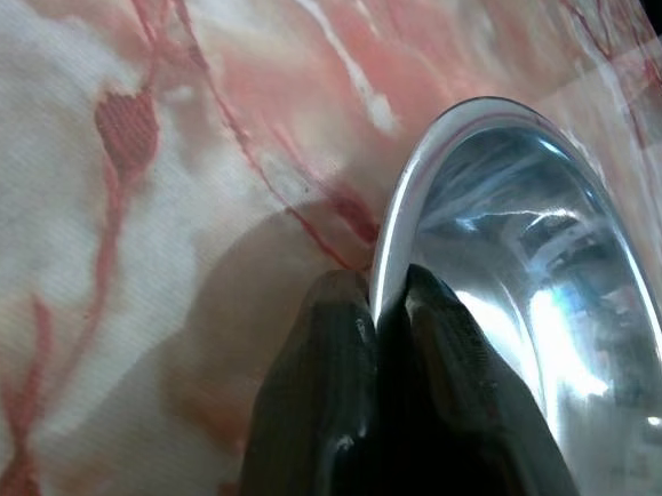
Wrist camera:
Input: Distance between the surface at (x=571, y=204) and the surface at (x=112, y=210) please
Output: roughly 161 mm
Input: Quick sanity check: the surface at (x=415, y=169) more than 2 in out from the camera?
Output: yes
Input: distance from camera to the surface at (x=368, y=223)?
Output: roughly 151 mm
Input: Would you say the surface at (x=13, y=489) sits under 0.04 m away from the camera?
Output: no
